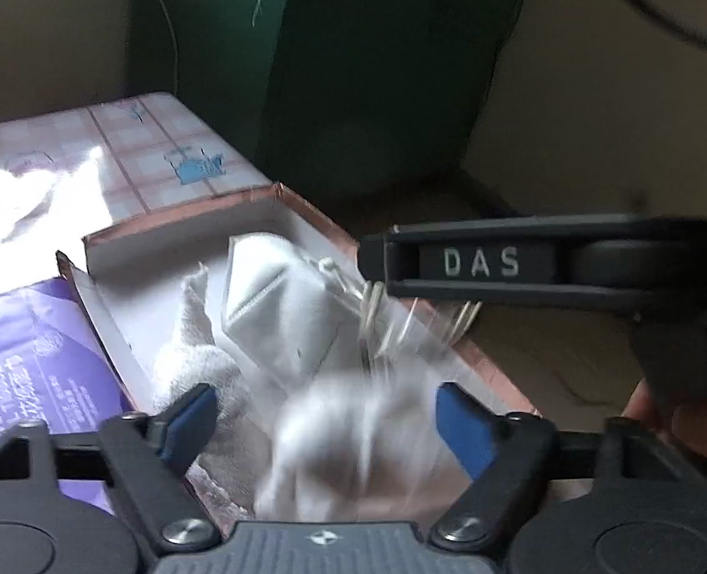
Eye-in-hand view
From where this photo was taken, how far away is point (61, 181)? 0.37 metres.
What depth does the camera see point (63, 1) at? 0.76 metres.
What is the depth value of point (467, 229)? 0.11 metres.
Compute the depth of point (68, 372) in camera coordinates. 0.16 metres.
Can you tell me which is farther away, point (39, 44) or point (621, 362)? Point (621, 362).
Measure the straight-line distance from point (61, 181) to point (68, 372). 0.29 metres.
